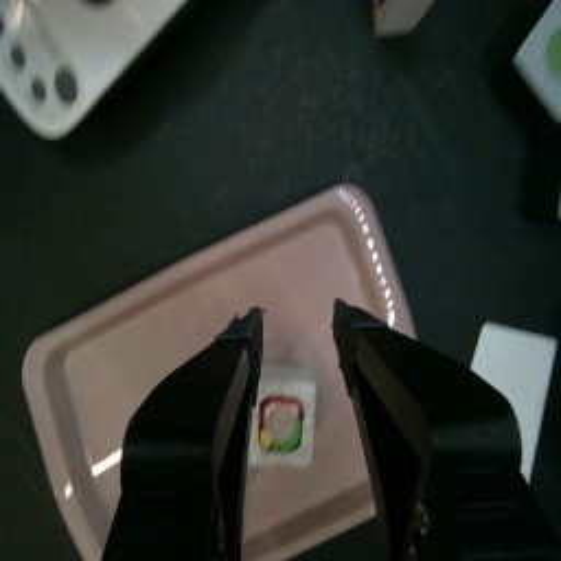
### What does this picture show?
A black two-fingered gripper reaches over a pale pink tray holding a small white block with a colourful centre, with a few pale objects around it on a dark surface.

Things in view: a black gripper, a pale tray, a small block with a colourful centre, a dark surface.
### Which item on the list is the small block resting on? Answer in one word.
Tray

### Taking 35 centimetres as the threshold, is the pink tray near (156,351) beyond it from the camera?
no

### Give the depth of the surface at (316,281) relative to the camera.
22.1 centimetres

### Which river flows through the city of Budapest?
The Danube flows through Budapest.

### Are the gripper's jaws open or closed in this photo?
They are open.

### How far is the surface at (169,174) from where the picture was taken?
21.8 centimetres

